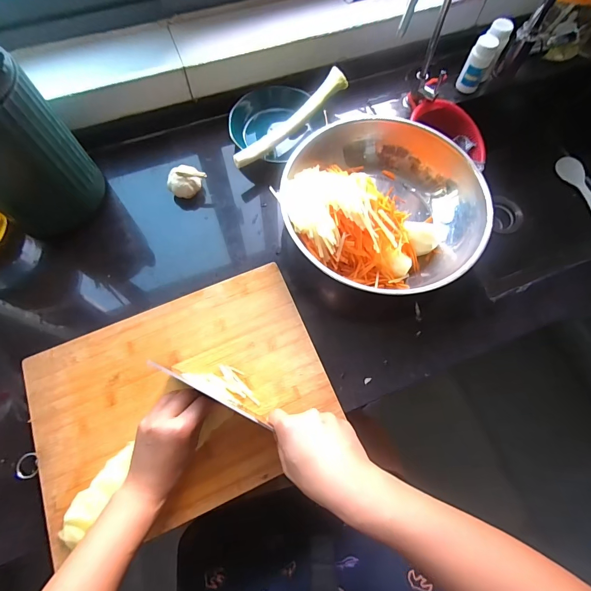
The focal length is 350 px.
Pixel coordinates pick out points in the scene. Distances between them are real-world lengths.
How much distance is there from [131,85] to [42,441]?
0.549 metres

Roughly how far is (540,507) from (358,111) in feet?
5.826

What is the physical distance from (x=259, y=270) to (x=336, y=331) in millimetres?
154

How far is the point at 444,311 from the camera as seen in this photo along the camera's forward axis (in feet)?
1.810

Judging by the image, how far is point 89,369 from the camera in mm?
466

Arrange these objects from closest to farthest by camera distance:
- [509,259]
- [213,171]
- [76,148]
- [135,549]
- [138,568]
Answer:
[135,549] < [76,148] < [213,171] < [509,259] < [138,568]

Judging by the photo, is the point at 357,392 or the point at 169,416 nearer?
the point at 169,416

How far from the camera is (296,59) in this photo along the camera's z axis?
0.660 m

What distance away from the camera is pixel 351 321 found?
575 mm

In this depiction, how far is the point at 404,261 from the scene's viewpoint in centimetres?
52.9

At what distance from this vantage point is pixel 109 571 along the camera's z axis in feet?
1.029

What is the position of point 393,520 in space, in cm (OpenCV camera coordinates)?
(7.9, 18.3, 28.5)

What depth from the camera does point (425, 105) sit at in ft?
2.207

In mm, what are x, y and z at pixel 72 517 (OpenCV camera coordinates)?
(-256, 255, 402)

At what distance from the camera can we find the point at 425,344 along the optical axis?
0.530 m

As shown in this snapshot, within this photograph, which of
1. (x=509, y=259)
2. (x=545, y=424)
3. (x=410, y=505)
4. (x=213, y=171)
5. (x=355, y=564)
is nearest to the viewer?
(x=410, y=505)

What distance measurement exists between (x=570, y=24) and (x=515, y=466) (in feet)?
5.349

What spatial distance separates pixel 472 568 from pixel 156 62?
30.45 inches

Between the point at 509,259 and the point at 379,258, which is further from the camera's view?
the point at 509,259

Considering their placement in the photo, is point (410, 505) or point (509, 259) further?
point (509, 259)

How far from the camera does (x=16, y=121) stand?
413mm

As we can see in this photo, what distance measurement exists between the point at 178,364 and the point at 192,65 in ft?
1.616

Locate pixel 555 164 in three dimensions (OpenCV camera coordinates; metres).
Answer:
(0.660, -0.333, 0.889)
